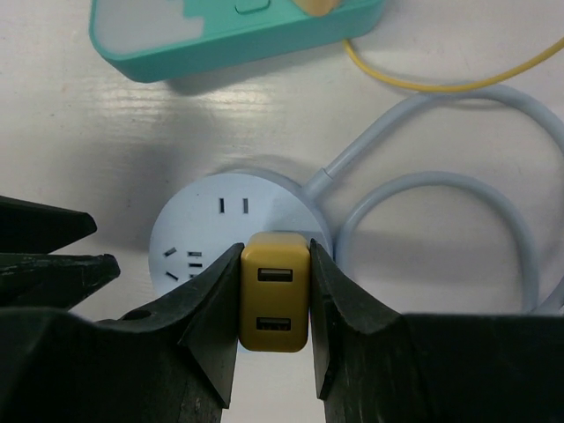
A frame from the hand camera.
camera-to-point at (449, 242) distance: 7.6 in.
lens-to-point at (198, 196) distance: 7.0 in.
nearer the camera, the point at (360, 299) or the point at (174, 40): The point at (360, 299).
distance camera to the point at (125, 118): 8.1 in.
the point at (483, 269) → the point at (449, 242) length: 1.0 in.
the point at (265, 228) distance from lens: 6.9 in.
